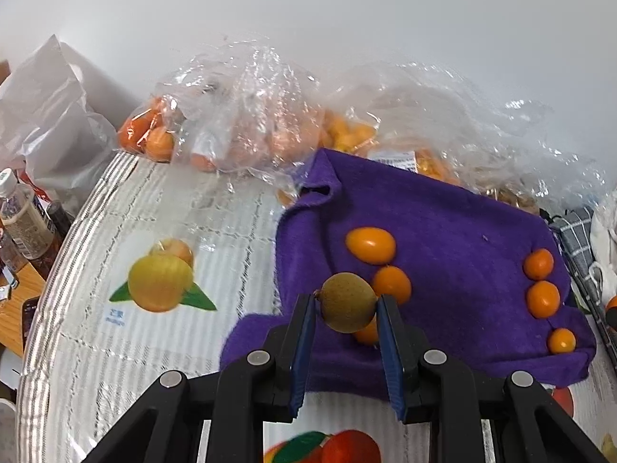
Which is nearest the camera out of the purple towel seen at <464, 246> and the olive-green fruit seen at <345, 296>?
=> olive-green fruit
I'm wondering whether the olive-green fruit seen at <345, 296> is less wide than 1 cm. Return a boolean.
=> false
